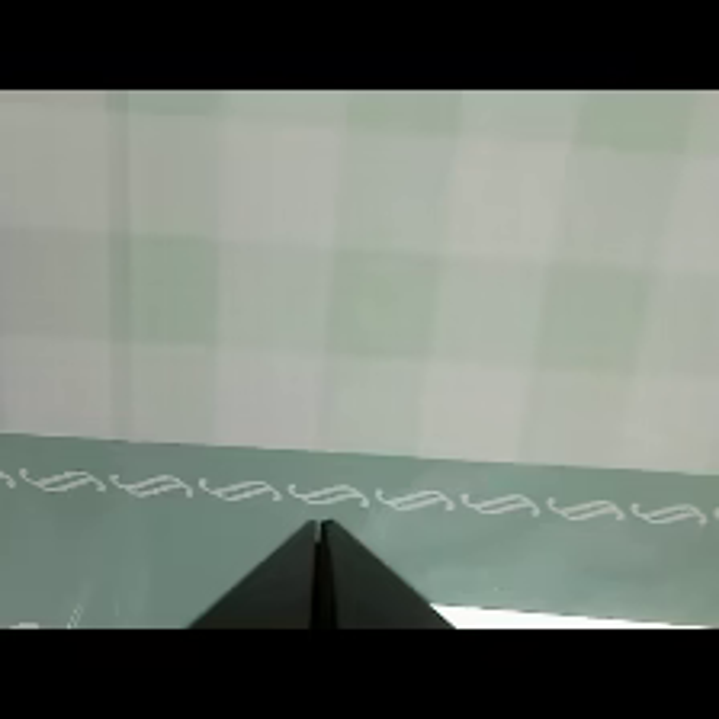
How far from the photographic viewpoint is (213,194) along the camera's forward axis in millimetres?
268

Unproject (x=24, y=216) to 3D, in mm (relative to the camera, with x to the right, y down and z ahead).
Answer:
(-105, -67, 269)

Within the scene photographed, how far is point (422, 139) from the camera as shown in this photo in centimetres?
26.4

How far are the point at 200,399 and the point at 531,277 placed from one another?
5.42 inches

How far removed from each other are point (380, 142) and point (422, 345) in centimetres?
7.8

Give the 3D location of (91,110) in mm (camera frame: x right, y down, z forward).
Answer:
(-77, -101, 257)

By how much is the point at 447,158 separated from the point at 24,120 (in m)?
0.150

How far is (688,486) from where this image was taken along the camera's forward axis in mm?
314

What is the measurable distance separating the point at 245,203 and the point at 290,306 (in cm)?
4.2

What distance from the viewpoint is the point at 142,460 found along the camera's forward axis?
0.996 ft

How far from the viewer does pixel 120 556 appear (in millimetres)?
318

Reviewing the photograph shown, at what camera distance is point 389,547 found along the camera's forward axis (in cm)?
32.1

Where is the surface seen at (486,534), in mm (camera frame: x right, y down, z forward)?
(75, 59, 319)

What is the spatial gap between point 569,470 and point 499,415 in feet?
0.132

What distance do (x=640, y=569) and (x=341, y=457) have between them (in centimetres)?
14.4

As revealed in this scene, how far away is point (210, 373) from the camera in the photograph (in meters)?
0.292

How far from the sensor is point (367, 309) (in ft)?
0.934

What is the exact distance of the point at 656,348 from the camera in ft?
0.963
